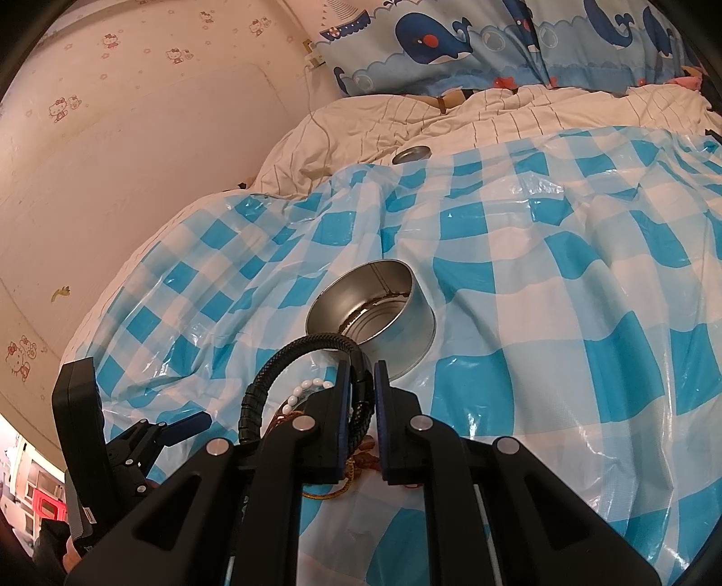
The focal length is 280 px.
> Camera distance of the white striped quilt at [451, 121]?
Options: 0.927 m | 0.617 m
0.617 m
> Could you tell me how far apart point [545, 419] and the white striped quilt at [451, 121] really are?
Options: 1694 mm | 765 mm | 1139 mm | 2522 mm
765 mm
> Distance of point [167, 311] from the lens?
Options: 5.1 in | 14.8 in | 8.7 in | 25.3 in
14.8 in
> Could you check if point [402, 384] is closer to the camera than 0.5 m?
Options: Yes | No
Yes
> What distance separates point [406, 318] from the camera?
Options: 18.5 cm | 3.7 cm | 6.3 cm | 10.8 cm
18.5 cm
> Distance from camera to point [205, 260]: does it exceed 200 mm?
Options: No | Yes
Yes
